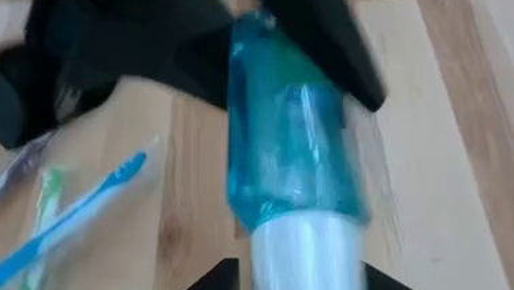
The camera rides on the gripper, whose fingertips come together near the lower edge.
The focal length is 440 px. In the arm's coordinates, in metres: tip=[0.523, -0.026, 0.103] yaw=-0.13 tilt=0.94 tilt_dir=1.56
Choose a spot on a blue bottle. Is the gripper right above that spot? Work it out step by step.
Blue bottle: pixel (297, 204)
Where the gripper would land: (293, 276)
Error right in the picture ≈ 0.002 m
Error up in the picture ≈ 0.006 m
Picture right, in the arm's axes = (cos(yaw), sin(yaw)) = (cos(-0.13), sin(-0.13)) = (0.992, -0.130)
Picture up, in the arm's axes = (-sin(yaw), cos(yaw)) = (0.130, 0.992)
Move = error right × picture right + error up × picture up = 0.002 × (0.992, -0.130) + 0.006 × (0.130, 0.992) = (0.003, 0.006) m
Target = tip + move = (0.523, -0.026) + (0.003, 0.006) = (0.526, -0.020) m
Distance to move = √(0.003² + 0.006²) = 0.007 m
Lined up (within 0.02 m)? 0.007 < 0.02, so yes
